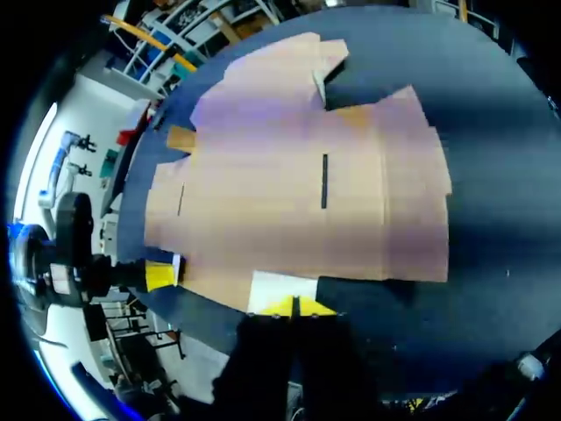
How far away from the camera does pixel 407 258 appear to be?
9.8 centimetres

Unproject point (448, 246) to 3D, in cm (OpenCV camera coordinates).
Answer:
(10.0, 1.4, 8.7)

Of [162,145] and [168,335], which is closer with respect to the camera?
[162,145]

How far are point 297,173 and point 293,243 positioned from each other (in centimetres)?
5.6

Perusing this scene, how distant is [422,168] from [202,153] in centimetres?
24.5

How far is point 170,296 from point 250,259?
0.163m

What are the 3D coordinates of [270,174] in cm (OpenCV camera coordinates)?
(-2.0, -4.4, 15.4)

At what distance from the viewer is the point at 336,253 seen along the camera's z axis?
0.120 meters

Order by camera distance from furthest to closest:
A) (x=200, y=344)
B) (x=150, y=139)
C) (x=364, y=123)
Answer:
(x=200, y=344)
(x=150, y=139)
(x=364, y=123)

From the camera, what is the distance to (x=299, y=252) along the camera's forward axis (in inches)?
5.15

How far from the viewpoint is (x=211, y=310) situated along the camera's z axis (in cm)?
16.3

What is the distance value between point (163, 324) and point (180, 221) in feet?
5.066

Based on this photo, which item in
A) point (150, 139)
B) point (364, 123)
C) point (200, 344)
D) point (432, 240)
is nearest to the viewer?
point (432, 240)

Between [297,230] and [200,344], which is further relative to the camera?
[200,344]

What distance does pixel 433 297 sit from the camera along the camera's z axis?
0.288ft

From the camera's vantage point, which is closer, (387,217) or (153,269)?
(387,217)

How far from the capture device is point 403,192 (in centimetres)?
10.5

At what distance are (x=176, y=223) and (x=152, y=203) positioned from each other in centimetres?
8.4

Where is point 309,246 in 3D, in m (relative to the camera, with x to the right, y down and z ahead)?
(0.011, 0.015, 0.128)

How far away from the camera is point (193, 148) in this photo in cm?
22.3

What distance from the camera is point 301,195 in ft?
0.454

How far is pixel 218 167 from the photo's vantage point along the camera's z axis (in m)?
0.189

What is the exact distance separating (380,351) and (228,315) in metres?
0.136
